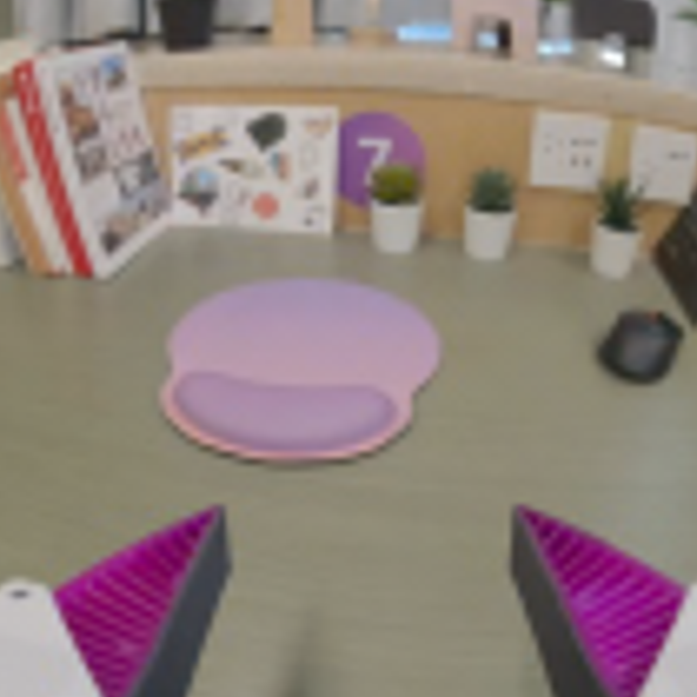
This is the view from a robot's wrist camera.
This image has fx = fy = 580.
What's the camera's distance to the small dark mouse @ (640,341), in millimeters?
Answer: Approximately 443 mm.
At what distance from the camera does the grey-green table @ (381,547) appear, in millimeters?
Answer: Roughly 325 mm.
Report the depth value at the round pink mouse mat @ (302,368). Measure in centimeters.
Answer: It's 46 cm away.
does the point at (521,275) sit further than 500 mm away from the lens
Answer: Yes
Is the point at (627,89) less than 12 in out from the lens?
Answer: No
